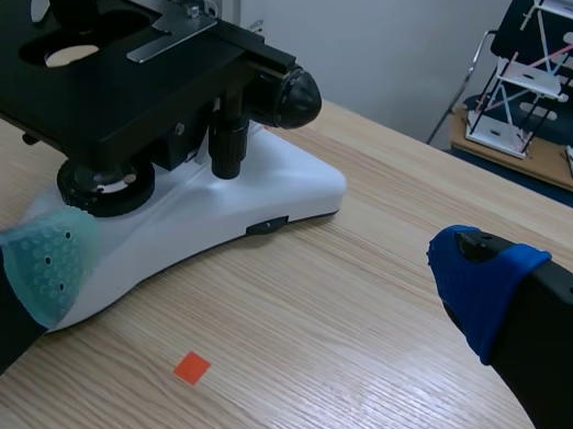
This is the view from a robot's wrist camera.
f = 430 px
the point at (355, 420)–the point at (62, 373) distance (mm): 208
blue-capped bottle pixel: Not in this picture.
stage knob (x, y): (226, 136)
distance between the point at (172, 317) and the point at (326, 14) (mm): 1157
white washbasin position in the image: No white washbasin in view.
